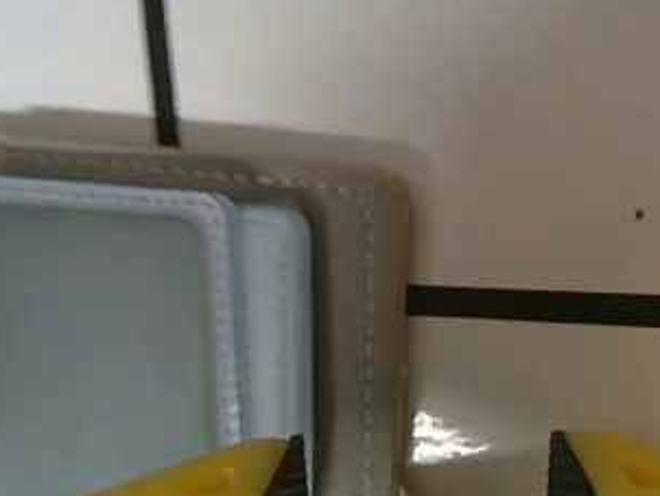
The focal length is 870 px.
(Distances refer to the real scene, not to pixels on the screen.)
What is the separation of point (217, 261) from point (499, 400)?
0.133ft

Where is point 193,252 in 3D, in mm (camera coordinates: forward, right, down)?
(117, -18, 0)

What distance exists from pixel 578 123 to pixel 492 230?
1.6 centimetres

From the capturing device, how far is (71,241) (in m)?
0.12

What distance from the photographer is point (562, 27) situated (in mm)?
91

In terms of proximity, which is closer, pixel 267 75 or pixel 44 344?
pixel 267 75

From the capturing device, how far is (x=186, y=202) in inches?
4.53

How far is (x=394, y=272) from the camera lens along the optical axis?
0.11 meters

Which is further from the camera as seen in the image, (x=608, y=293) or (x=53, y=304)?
(x=53, y=304)

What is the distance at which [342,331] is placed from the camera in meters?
0.11

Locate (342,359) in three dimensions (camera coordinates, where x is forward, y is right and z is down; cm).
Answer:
(11.2, 0.2, 1.4)

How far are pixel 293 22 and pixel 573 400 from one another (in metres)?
0.06

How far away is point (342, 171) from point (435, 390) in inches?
1.17

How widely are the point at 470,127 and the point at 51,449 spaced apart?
0.269 feet

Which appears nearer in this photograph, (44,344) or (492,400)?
(492,400)

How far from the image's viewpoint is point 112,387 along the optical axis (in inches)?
5.07

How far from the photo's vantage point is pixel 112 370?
128 mm

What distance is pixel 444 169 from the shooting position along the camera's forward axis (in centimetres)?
10.1

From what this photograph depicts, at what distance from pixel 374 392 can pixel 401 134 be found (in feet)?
0.11

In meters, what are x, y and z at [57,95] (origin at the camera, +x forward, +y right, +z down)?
(0.121, -0.037, -0.021)

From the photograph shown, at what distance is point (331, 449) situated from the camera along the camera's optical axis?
11.6 cm
